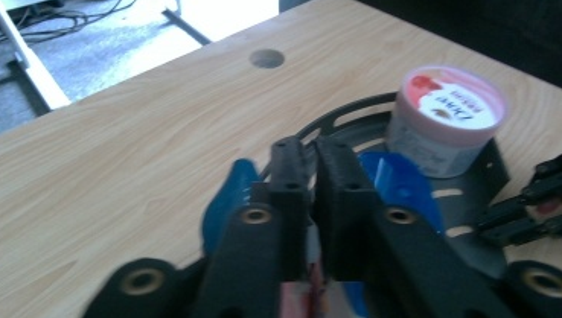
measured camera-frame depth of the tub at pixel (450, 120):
0.284m
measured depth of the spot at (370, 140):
0.363m
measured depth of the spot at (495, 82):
0.449m
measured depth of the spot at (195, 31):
1.681m
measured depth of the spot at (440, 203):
0.315m
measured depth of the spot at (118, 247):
0.272m
